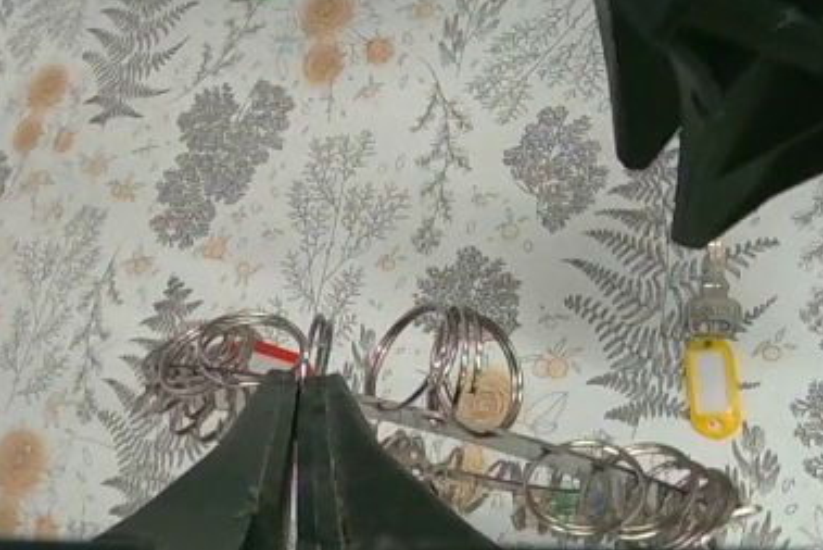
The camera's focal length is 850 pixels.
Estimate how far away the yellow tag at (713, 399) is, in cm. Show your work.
Physical span ≈ 4.8 cm
Opposite edges: (707, 338), (718, 438)
Span in the image = √((718 − 707)² + (438 − 338)²) = 101 px
Depth = focal length × physical span / span in the image = 850 × 4.8 / 101 = 40.4 cm
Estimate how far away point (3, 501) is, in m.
0.556
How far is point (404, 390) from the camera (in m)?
0.467
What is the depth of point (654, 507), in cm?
39.7
